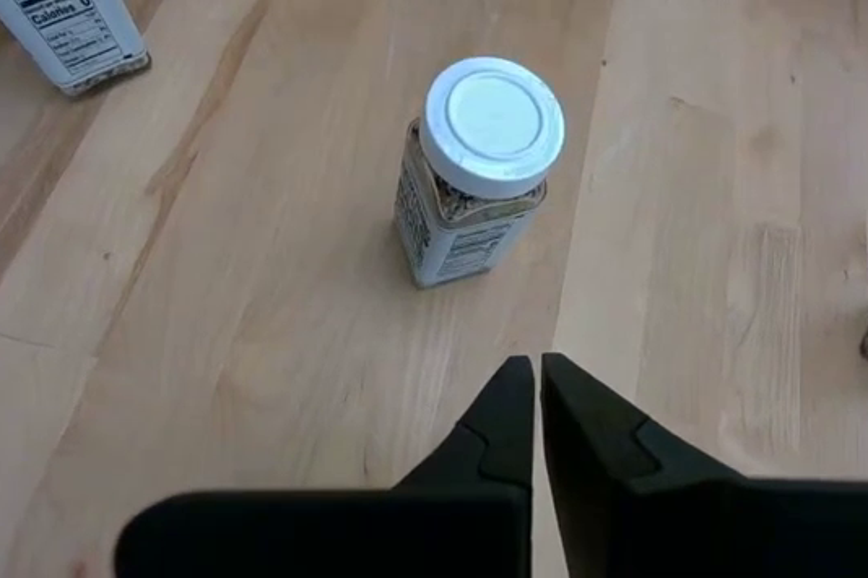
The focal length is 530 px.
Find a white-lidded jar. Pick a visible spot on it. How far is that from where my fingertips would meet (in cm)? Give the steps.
Where the fingertips would meet: pixel (530, 378), depth ≈ 10.9 cm
White-lidded jar: pixel (488, 130), depth ≈ 15.9 cm
Ahead = object depth - fingertip depth = 15.9 - 10.9 = 5.0 cm
Right of the fingertips ≈ -0.8 cm
Down from the fingertips ≈ -6.7 cm
Distance = sqrt(ahead^2 + right^2 + down^2) = sqrt(5.0^2 + (-0.8)^2 + (-6.7)^2) = 8.4 cm
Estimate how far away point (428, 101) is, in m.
0.158
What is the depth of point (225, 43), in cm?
26.6
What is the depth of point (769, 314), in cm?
29.3
